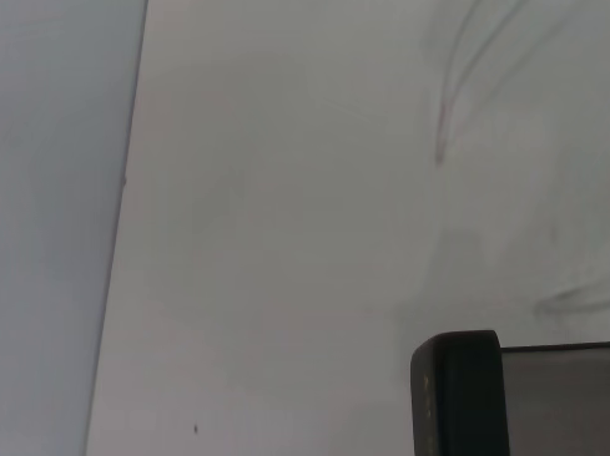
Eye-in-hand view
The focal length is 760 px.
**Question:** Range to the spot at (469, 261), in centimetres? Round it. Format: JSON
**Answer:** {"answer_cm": 32}

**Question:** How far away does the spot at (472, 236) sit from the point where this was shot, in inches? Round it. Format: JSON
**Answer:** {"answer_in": 13}

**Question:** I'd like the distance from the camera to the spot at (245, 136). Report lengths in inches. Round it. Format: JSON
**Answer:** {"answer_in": 16}

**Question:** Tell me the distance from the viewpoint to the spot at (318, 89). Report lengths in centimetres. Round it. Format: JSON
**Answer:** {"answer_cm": 38}

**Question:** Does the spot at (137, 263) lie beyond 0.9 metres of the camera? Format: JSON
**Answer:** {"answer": false}

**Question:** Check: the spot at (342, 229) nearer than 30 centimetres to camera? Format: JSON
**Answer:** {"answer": false}

